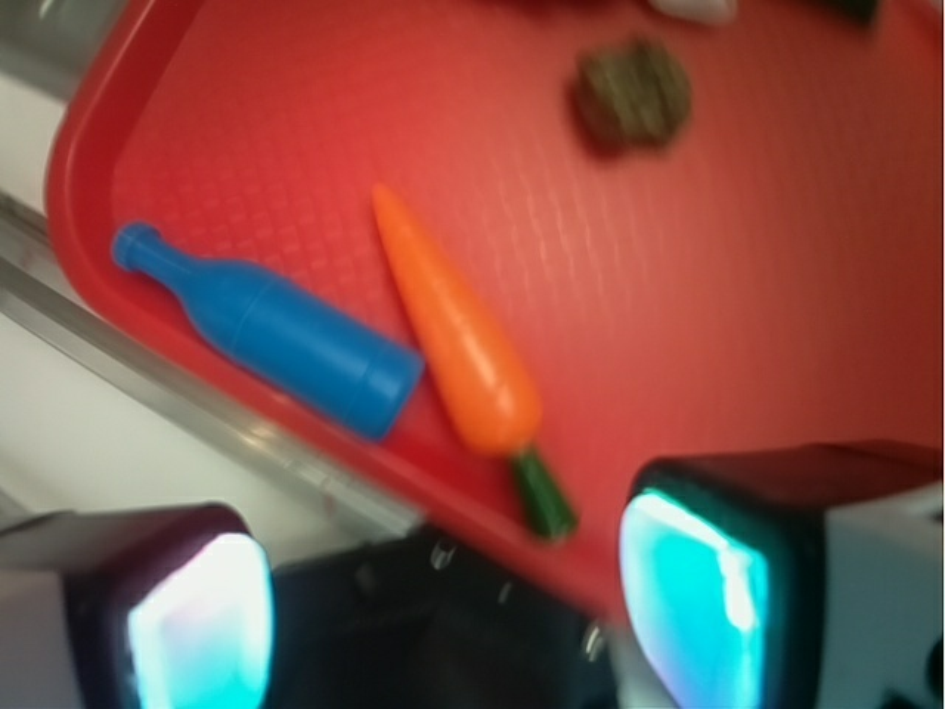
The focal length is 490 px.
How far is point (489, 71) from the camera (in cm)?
17.1
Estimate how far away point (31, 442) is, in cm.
17.3
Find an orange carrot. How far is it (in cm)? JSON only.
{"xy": [488, 387], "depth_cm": 14.5}
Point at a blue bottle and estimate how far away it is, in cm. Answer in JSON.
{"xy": [270, 325], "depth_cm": 14.2}
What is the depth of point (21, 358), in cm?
17.2
